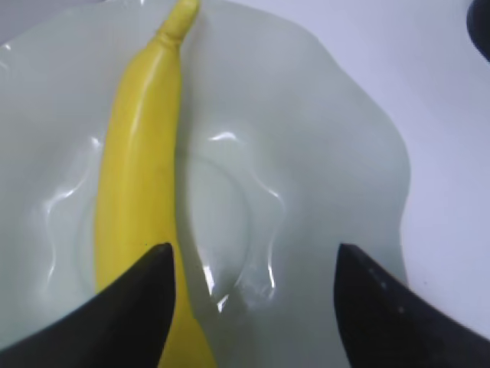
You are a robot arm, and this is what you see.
- Name the horizontal side of the plate at column 293, row 166, as seen in the picture, where the gripper is.
- left
- Which horizontal direction in the frame leads the banana at column 135, row 212 to the plate at column 293, row 166?
- right
